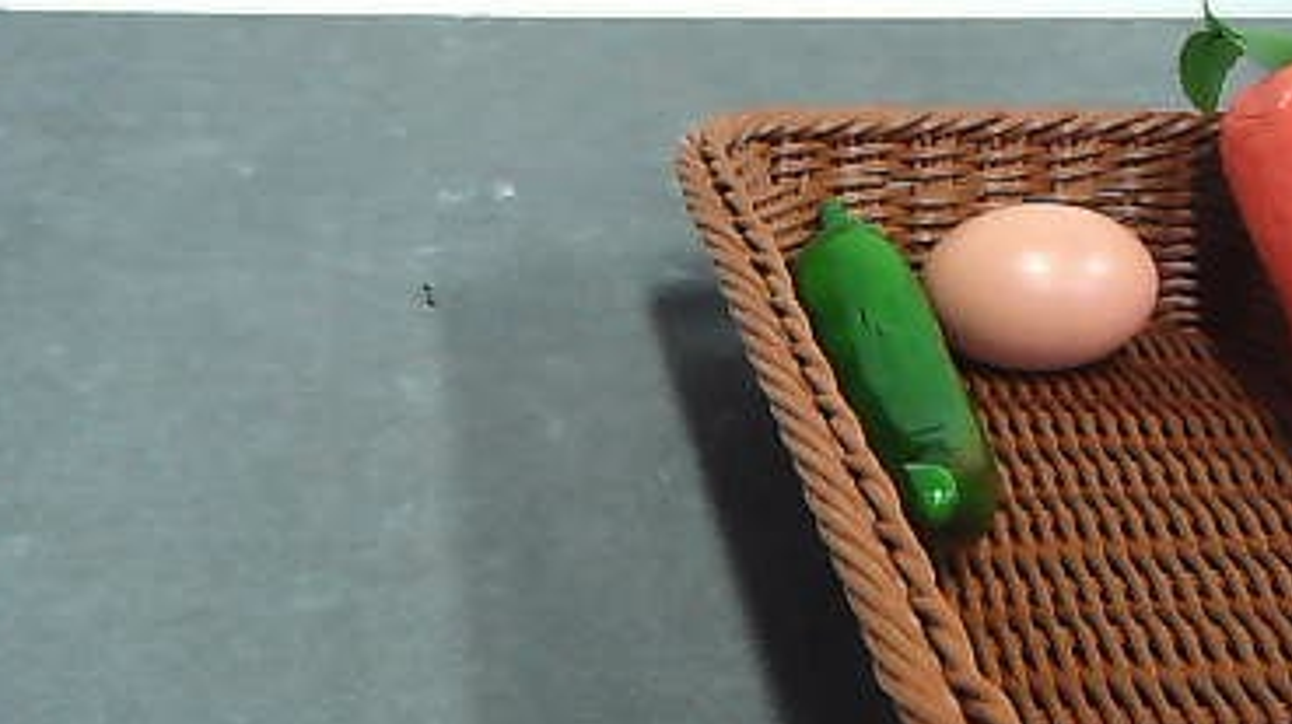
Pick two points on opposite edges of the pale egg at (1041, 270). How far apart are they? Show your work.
True size: about 4.6 cm
Edges: (1041, 204), (1041, 368)
Size in pixels = 368 - 204 = 164 px
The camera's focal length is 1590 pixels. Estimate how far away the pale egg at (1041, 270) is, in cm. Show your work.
Depth = focal length * true size / size in pixels = 1590 * 4.6 / 164 = 44.6 cm
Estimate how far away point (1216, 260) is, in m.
0.472
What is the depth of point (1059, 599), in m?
0.362
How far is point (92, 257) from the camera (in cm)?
51.8
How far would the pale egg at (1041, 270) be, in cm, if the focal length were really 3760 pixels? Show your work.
Depth = focal length * true size / size in pixels = 3760 * 4.6 / 164 = 105.5 cm
